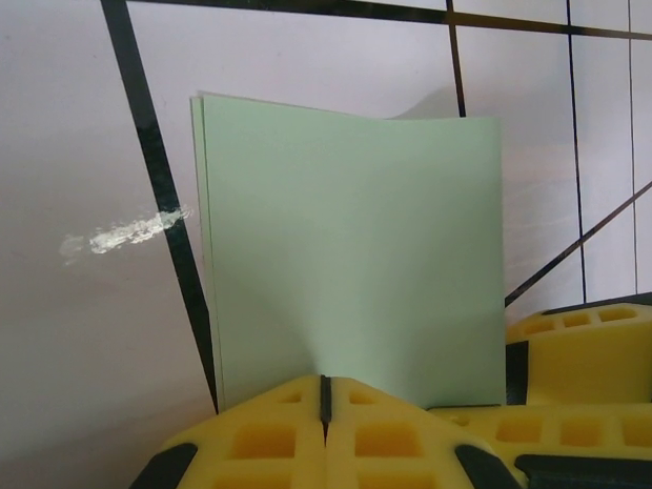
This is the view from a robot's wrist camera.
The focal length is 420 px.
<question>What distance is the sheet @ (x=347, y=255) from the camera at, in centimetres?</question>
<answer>I'd say 10.2 cm.</answer>
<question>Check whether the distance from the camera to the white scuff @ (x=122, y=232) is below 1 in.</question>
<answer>no</answer>
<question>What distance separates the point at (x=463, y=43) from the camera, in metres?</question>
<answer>0.133 m or so.</answer>
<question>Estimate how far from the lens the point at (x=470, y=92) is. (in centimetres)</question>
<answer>I'd estimate 13.7 cm.</answer>
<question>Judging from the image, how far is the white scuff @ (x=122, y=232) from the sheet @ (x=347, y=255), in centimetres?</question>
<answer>About 5.2 cm.</answer>
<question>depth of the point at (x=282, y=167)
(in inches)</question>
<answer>Estimated at 3.5 in.</answer>
